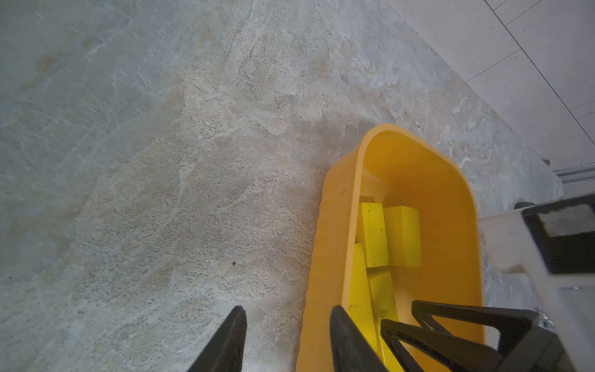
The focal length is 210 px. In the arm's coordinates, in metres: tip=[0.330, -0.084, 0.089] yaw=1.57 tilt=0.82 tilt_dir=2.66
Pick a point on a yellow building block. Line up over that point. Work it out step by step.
Yellow building block: at (379, 279)
Going straight down, the gripper lands at: (245, 286)
Error right in the picture ≈ 0.123 m
Error up in the picture ≈ -0.001 m
Picture right, in the arm's axes = (cos(yaw), sin(yaw)) = (cos(1.57), sin(1.57)) = (0.001, 1.000)
Picture up, in the arm's axes = (-sin(yaw), cos(yaw)) = (-1.000, 0.001)
Move = error right × picture right + error up × picture up = 0.123 × (0.001, 1.000) + (-0.001) × (-1.000, 0.001) = (0.001, 0.123) m
Goal = tip + move = (0.330, -0.084) + (0.001, 0.123) = (0.331, 0.039) m
Distance to move = √(0.001² + 0.123²) = 0.123 m
Already lined up (within 0.02 m)? 0.123 ≥ 0.02, so no
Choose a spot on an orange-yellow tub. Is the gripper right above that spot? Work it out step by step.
Orange-yellow tub: at (395, 171)
Going straight down, the gripper lands at: (245, 286)
Error right in the picture ≈ 0.156 m
Error up in the picture ≈ 0.104 m
Picture right, in the arm's axes = (cos(yaw), sin(yaw)) = (cos(1.57), sin(1.57)) = (0.001, 1.000)
Picture up, in the arm's axes = (-sin(yaw), cos(yaw)) = (-1.000, 0.001)
Move = error right × picture right + error up × picture up = 0.156 × (0.001, 1.000) + 0.104 × (-1.000, 0.001) = (-0.104, 0.156) m
Goal = tip + move = (0.330, -0.084) + (-0.104, 0.156) = (0.226, 0.072) m
Distance to move = √((-0.104)² + 0.156²) = 0.187 m
Lined up (within 0.02 m)? 0.187 ≥ 0.02, so no
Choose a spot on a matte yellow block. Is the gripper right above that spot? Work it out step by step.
Matte yellow block: at (360, 305)
Going straight down, the gripper lands at: (245, 286)
Error right in the picture ≈ 0.095 m
Error up in the picture ≈ -0.018 m
Picture right, in the arm's axes = (cos(yaw), sin(yaw)) = (cos(1.57), sin(1.57)) = (0.001, 1.000)
Picture up, in the arm's axes = (-sin(yaw), cos(yaw)) = (-1.000, 0.001)
Move = error right × picture right + error up × picture up = 0.095 × (0.001, 1.000) + (-0.018) × (-1.000, 0.001) = (0.018, 0.095) m
Goal = tip + move = (0.330, -0.084) + (0.018, 0.095) = (0.348, 0.011) m
Distance to move = √(0.018² + 0.095²) = 0.097 m
Lined up (within 0.02 m)? 0.097 ≥ 0.02, so no
